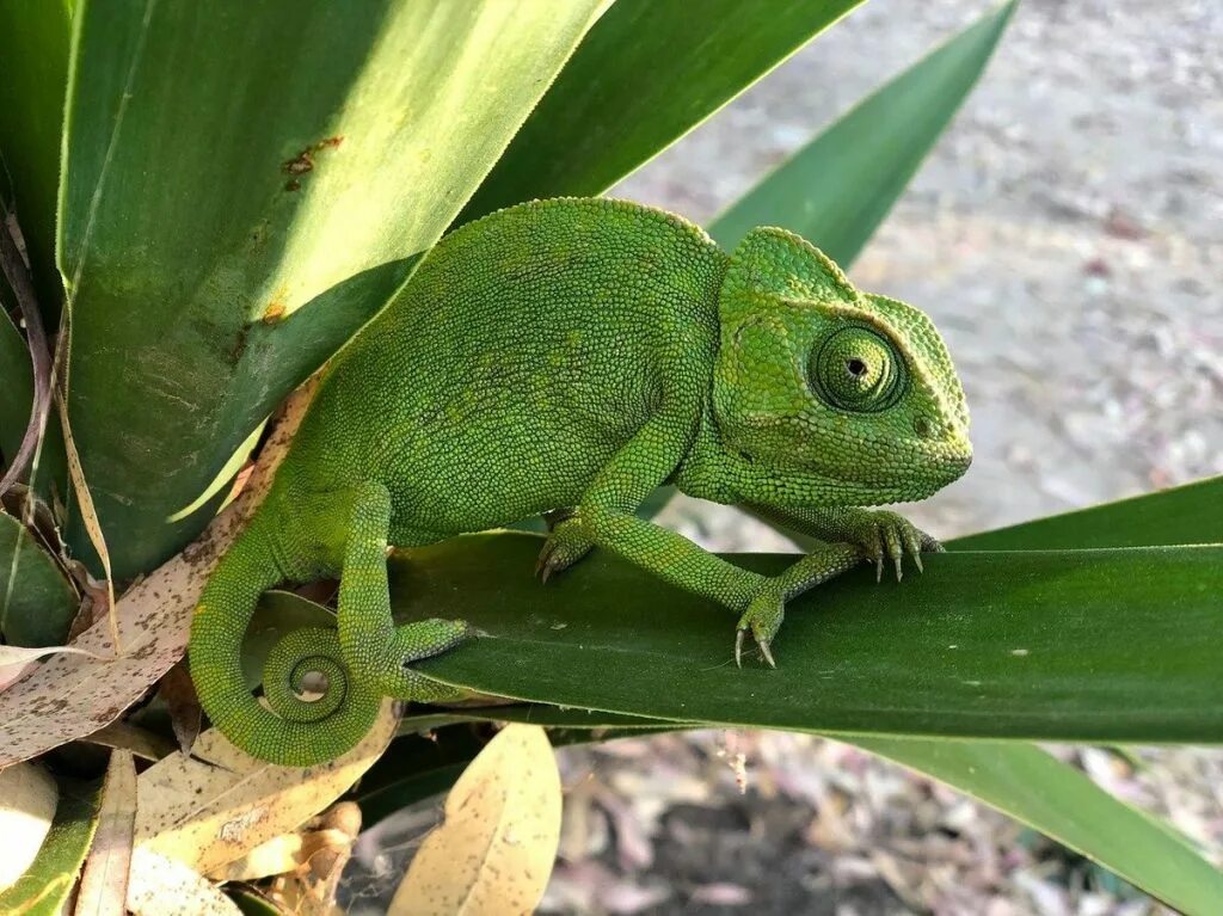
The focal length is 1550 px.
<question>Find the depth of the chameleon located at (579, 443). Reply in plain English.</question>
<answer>The camera is separated from the chameleon located at (579, 443) by 24.8 cm.</answer>
